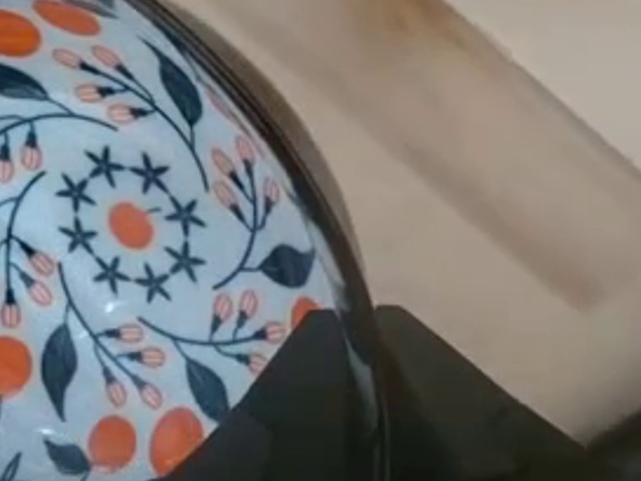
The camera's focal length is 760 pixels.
viewer distance to point (x=550, y=5): 19.7 cm
point (x=97, y=430) distance from viewpoint: 15.2 cm
distance from camera to point (x=581, y=174): 21.8 cm
point (x=623, y=57)/point (x=69, y=343) farther from lens: point (x=623, y=57)
3D dist point (x=599, y=156) to point (x=581, y=174): 0.8 cm
nearest pick (point (x=599, y=156), point (x=468, y=383)): point (x=468, y=383)
Euclidean distance point (x=468, y=383) to point (x=97, y=430): 9.6 cm
dist point (x=69, y=343) to point (x=550, y=5): 14.5 cm
